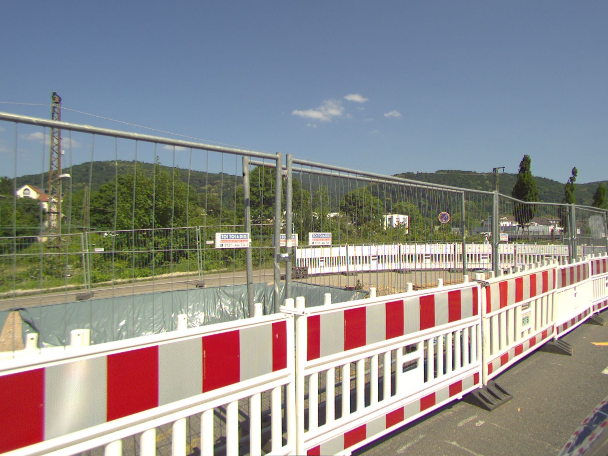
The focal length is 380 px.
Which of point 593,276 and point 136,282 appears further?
point 136,282

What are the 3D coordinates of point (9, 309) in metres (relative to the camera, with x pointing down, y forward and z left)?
(2.13, 10.29, 8.05)

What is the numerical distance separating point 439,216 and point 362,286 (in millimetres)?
12603

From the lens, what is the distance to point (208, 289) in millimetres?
12105

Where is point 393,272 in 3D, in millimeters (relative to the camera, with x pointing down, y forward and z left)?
(1641, 14402, -3428)

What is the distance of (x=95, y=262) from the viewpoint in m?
17.2

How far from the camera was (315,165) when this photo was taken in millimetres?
2848

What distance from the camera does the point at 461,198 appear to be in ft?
15.6

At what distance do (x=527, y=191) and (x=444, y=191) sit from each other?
22967 millimetres

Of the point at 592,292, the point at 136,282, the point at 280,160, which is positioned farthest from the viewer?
the point at 136,282

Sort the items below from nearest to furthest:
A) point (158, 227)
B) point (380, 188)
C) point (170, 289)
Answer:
1. point (380, 188)
2. point (170, 289)
3. point (158, 227)

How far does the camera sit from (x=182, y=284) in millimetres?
13500

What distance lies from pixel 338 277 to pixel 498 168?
41.9 m

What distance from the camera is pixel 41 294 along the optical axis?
14.1m

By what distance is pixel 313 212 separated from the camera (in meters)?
20.7

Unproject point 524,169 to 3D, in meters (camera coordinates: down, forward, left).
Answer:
(-3.50, 23.52, -13.72)

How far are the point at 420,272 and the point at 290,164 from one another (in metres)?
12.6

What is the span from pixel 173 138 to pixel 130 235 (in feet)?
56.3

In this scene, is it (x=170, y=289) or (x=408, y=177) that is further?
(x=170, y=289)

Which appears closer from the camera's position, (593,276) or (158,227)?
(593,276)

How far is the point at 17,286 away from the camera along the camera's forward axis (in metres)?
15.1

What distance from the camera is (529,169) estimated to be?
23.4m

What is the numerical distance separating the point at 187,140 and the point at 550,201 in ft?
20.4
